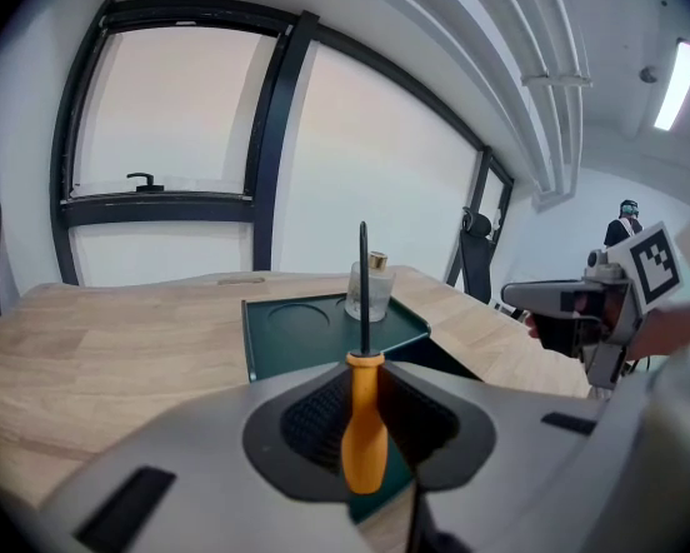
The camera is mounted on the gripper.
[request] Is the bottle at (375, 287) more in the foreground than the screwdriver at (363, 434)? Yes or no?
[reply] no
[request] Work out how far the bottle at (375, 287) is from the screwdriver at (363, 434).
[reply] The distance is about 17.5 centimetres.
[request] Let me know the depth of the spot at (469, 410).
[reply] 5.1 centimetres or so.
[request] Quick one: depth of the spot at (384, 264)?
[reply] The depth is 26.2 centimetres.
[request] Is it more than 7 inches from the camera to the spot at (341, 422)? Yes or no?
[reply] no
